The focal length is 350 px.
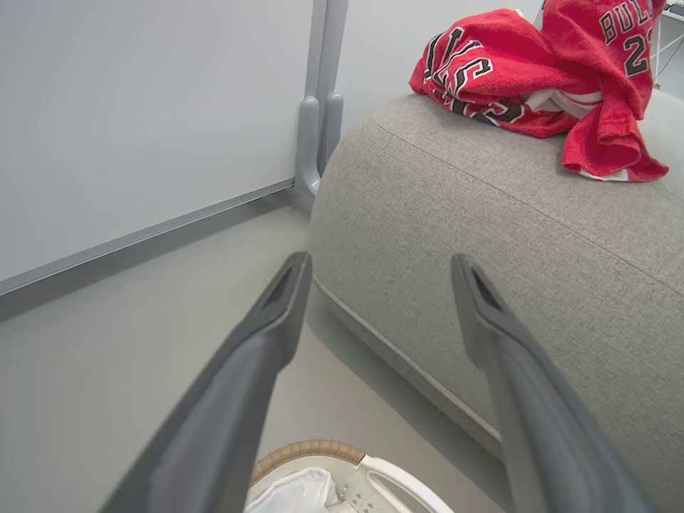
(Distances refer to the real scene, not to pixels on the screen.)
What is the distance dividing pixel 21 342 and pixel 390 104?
0.535 metres

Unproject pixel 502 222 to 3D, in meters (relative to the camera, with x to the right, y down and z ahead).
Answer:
(0.131, -0.028, 0.270)

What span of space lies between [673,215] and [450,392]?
0.844ft

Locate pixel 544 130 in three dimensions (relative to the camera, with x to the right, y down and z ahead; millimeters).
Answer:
(189, -117, 300)

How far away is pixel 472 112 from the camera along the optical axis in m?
0.323

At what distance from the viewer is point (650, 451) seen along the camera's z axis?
0.232 metres

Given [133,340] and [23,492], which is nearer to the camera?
[23,492]

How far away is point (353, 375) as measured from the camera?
0.485 metres

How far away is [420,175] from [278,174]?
16.14 inches

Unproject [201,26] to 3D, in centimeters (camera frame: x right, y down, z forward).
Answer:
(-16.9, -27.9, 41.4)

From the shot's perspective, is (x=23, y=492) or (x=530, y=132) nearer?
(x=530, y=132)

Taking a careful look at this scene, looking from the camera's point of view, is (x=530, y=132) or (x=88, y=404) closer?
(x=530, y=132)

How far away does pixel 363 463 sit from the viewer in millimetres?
266

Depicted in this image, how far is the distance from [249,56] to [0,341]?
1.595ft

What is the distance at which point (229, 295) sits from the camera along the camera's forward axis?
1.808 feet

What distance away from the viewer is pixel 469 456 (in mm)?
427

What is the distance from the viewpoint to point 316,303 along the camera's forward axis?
56.5 cm

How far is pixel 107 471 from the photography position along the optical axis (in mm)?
365

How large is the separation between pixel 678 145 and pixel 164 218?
2.241ft

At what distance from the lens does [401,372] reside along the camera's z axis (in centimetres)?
41.8

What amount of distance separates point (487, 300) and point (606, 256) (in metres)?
0.220

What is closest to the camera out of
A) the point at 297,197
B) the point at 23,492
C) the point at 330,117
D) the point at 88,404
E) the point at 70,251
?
the point at 23,492

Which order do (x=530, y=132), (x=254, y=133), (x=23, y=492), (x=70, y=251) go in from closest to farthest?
(x=530, y=132), (x=23, y=492), (x=70, y=251), (x=254, y=133)
